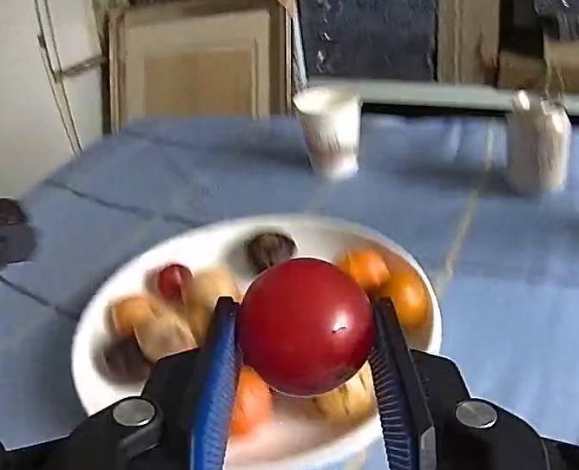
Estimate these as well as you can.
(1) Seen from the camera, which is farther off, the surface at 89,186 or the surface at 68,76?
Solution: The surface at 68,76.
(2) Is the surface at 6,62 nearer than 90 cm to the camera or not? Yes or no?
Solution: No.
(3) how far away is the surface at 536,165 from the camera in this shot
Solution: Around 48 cm.
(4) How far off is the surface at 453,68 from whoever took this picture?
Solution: Around 134 cm.
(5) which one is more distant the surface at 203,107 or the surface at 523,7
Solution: The surface at 203,107.
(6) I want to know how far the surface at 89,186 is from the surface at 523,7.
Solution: Around 116 cm.
